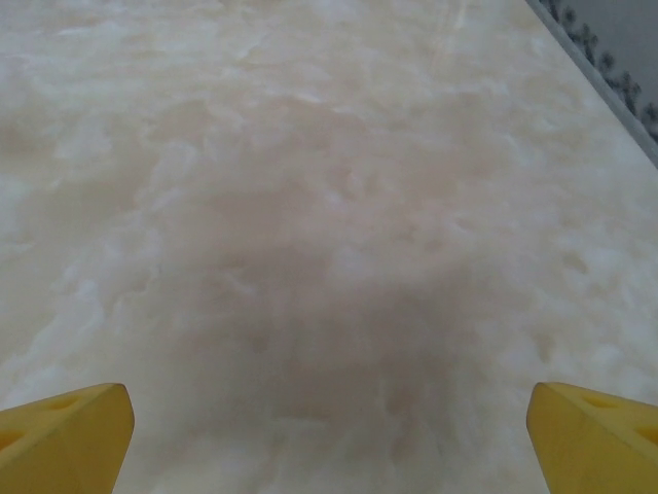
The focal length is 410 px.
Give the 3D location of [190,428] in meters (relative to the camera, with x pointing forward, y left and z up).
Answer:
(0.150, 0.052, -0.066)

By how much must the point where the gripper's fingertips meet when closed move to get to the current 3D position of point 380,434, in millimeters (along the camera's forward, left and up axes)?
(59, -19, -34)

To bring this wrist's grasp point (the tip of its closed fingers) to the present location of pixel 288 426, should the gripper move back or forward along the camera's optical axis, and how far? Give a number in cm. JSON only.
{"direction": "forward", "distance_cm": 5.9}

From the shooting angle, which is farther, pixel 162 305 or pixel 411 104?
pixel 411 104

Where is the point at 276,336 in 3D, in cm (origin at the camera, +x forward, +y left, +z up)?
(16.8, 2.2, -3.5)

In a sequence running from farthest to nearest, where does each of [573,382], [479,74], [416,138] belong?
[479,74] → [416,138] → [573,382]

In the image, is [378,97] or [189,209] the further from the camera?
[378,97]

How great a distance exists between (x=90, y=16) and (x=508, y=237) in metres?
0.287

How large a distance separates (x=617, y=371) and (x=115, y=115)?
10.81 inches

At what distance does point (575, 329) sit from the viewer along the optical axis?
17.7 cm

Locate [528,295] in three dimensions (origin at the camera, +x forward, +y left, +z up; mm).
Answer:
(184, -91, -20)

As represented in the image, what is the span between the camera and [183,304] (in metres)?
0.172

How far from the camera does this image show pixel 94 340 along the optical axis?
162mm

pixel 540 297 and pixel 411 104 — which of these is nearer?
pixel 540 297

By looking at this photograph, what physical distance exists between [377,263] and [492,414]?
0.078 m

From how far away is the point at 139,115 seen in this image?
0.221m

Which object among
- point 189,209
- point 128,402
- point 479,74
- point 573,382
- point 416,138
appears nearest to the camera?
point 128,402

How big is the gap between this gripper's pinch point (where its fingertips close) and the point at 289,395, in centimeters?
6.9

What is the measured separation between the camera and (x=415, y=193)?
0.207 m

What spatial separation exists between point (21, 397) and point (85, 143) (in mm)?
126

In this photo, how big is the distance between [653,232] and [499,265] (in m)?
0.089

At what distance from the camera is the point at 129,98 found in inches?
8.91

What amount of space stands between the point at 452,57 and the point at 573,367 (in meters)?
0.200

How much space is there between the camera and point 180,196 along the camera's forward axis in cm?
19.8

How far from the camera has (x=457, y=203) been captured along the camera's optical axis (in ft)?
0.676

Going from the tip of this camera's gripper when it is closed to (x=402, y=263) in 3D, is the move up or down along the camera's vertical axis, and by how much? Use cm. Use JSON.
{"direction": "up", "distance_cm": 3.0}

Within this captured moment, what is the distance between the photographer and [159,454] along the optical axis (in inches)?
5.71
